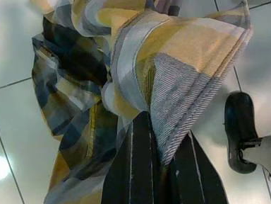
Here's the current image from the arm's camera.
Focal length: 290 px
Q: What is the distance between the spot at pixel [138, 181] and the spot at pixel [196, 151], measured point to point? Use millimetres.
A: roughly 18 mm
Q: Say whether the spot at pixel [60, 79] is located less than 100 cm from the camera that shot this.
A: yes
